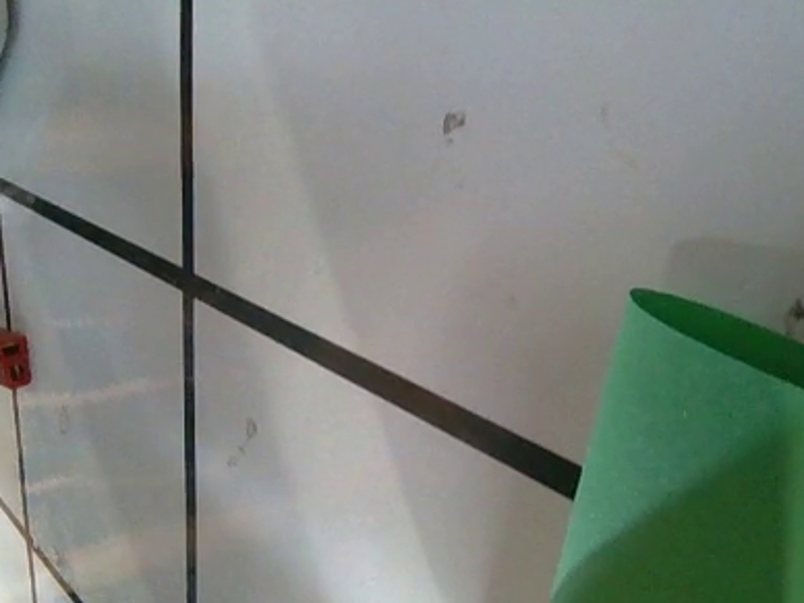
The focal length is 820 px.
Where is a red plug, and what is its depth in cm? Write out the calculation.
Location: (5, 351)
Edges: (3, 330), (3, 384)
Span in the image = 384 - 330 = 54 px
Real span: about 1.3 cm
Distance = focal length * real span / span in the image = 820 * 1.3 / 54 = 19.7 cm
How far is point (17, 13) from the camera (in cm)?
16.8
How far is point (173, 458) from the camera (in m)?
0.150
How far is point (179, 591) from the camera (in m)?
0.160
